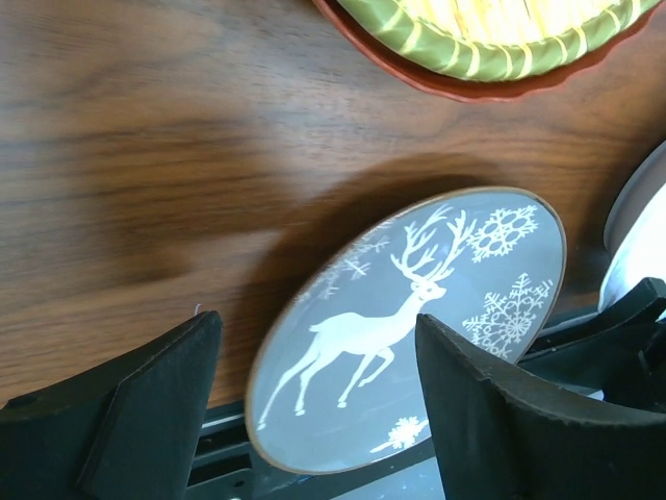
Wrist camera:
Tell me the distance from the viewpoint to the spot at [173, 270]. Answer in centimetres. 16.1 cm
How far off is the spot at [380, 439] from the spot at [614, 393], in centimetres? 17.5 cm
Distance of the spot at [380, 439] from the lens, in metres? 0.274 m
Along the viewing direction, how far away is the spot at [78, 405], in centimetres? 6.8 cm
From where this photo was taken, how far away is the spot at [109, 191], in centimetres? 13.5 cm
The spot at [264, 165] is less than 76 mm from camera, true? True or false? False
